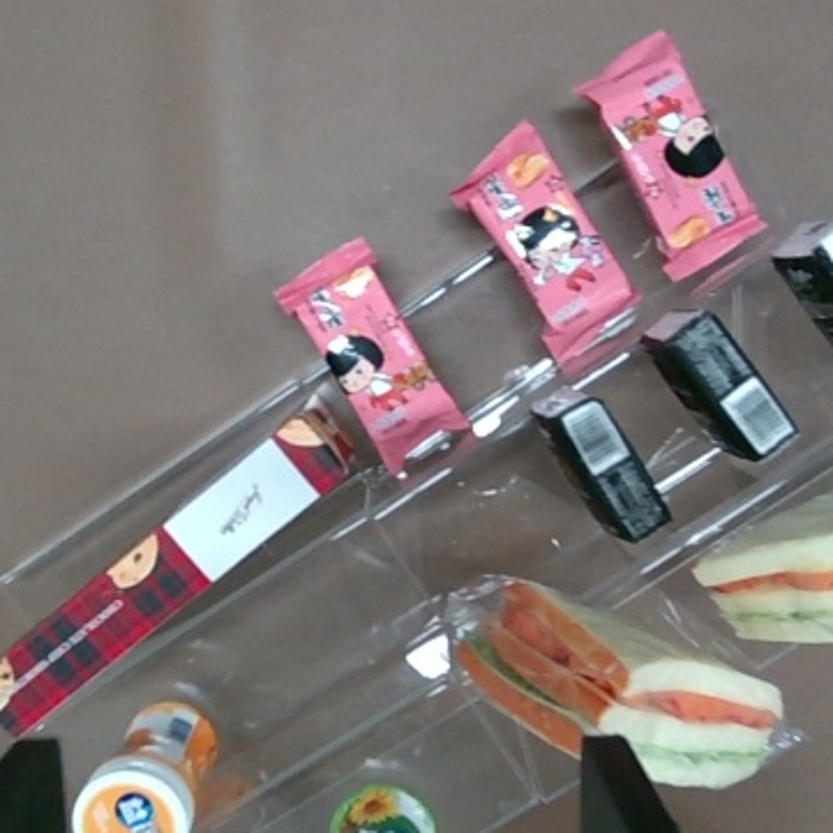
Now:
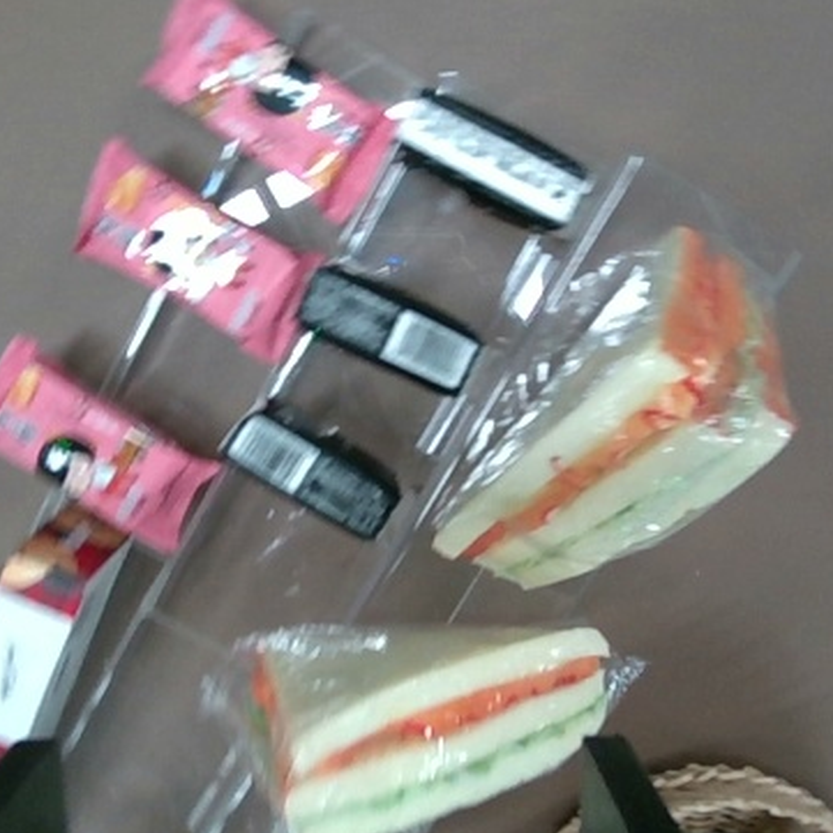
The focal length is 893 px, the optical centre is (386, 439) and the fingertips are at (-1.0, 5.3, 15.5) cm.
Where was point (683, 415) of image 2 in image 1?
out of view
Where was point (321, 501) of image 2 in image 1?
[611, 493]
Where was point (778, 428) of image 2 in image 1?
out of view
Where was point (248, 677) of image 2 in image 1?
[494, 608]
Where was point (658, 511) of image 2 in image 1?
out of view
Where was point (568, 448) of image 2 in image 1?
out of view
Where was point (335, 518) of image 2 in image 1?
[614, 511]
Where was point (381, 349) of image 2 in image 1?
[722, 397]
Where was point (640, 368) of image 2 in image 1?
out of view
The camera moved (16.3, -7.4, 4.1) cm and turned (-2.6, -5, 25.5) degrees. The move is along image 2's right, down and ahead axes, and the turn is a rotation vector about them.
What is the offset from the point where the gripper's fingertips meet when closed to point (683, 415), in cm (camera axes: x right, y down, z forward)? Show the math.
Match in image 1: out of view, so can't triangulate
Depth ≈ 24.5 cm
Right of the camera = (x - centre x) * depth / focal length = (683 - 386) * 24.5 / 893 = 8.1 cm
Down from the camera = (y - centre y) * depth / focal length = (415 - 439) * 24.5 / 893 = -0.7 cm
Offset = (right, down, depth) - fingertips = (8.1, -0.7, 24.5) - (-1.0, 5.3, 15.5) = (9.1, -6.0, 9.0) cm
Would closing now pinch that exact spot? no
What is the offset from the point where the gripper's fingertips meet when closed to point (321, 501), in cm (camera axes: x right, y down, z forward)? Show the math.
Match in image 1: (611, 493)
Lens distortion: small
With the camera's turn undone = (611, 493) rotated by (2.6, 5, -25.5) degrees = (686, 332)
Shift in x = 686 - 321 = 365 px
Pixels from centre = 686 - 386 = 300 px
Depth = (focal length * move right - pixels from centre * move ahead) / shift = (893 * 16.3 - 300 * 4.1) / 365 = (14555.9 - 1230) / 365 = 13325.9 / 365 = 36.5 cm
Right of the camera = (x - centre x) * depth / focal length = (321 - 386) * 36.5 / 893 = -2.7 cm
Down from the camera = (y - centre y) * depth / focal length = (501 - 439) * 36.5 / 893 = 2.5 cm
Offset = (right, down, depth) - fingertips = (-2.7, 2.5, 36.5) - (-1.0, 5.3, 15.5) = (-1.7, -2.8, 21.0) cm
Would closing now pinch that exact spot? no
